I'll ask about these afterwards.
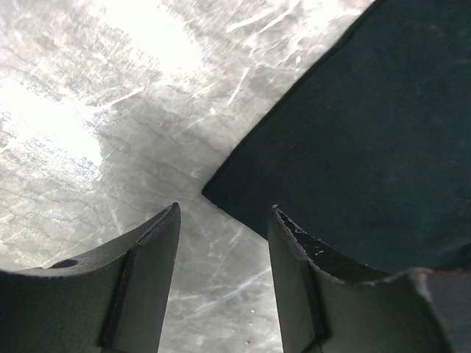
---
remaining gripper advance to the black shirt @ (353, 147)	44 millimeters
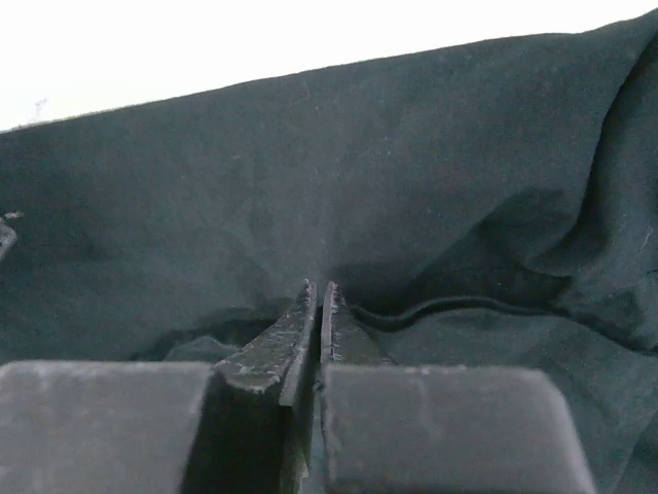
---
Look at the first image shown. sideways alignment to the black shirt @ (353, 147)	77 millimeters right
